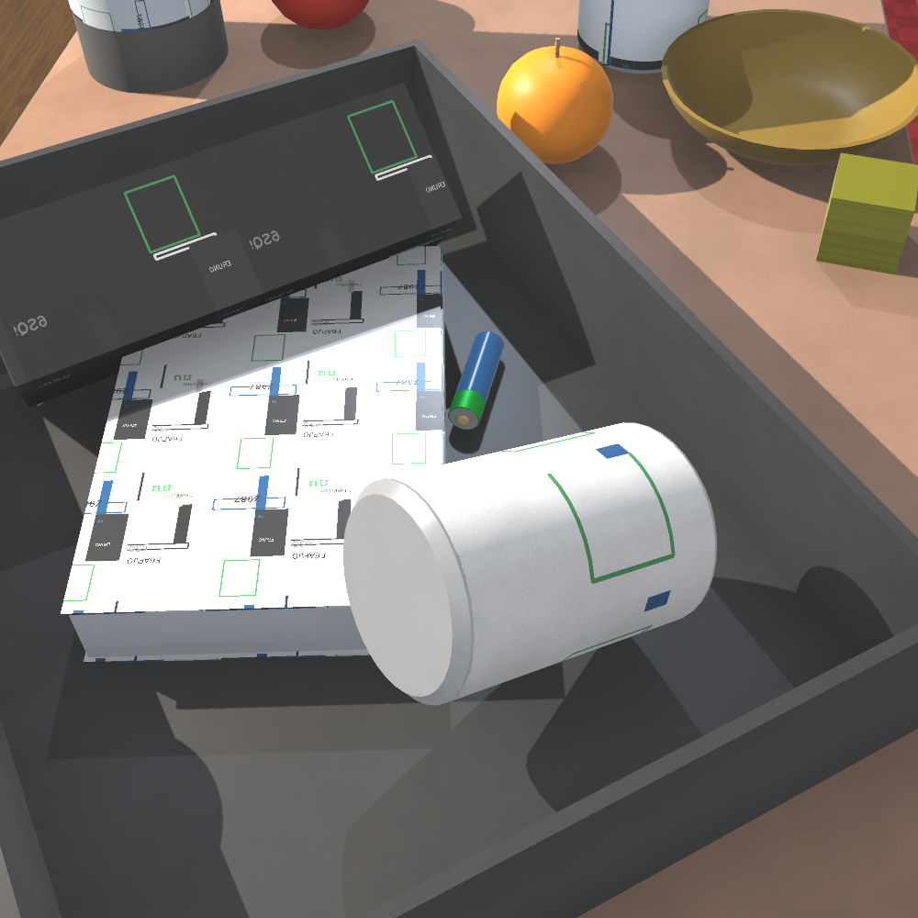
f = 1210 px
The distance from the camera to the cube located at <868, 213> exceeds that to the can located at <526, 557> by 0.21m.
Measured in 3D, the distance from the book located at <257, 469> to point <143, 325> is 0.08m.
Of point <143, 325> and the bowl located at <791, 85>, the one sitting further away is the bowl located at <791, 85>.
The cube located at <868, 213> and the bowl located at <791, 85> sit about 0.16m from each other.
distance from the can located at <526, 557> to point <3, 506> is roughly 0.26m
Comparing how far point <326, 249> and point <659, 686> are from the camera, the nearer is point <659, 686>.
